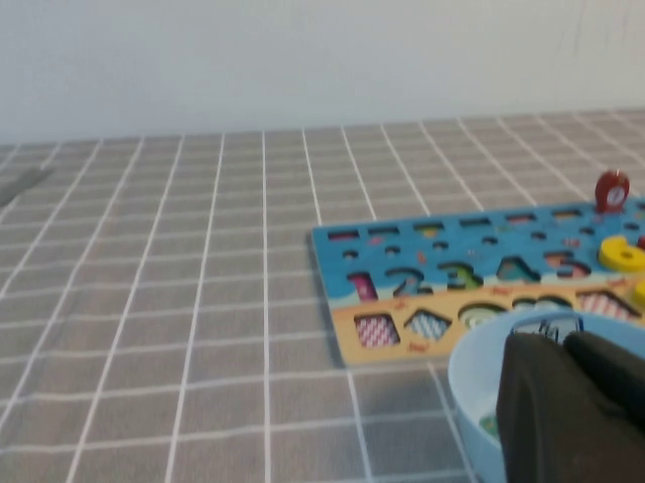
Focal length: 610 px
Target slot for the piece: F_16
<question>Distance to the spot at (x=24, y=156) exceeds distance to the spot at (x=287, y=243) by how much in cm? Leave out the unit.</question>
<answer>21.1</answer>
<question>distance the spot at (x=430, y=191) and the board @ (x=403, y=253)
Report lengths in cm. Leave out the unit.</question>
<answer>12.9</answer>
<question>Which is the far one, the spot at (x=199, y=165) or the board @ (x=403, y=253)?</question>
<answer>spot at (x=199, y=165)</answer>
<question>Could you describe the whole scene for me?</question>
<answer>A colourful board with cut-out shapes lies on a grey-brown surface marked with a grid of pale lines. A pale round bowl sits in front of it, partly hidden by a dark gripper, and a few red and yellow pieces are at the right. Behind the surface is a plain light wall.</answer>
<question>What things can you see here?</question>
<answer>A puzzle board, some loose colourful pieces, a pale blue bowl and a dark gripper.</answer>
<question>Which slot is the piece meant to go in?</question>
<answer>The piece is meant to go in slot F_16.</answer>
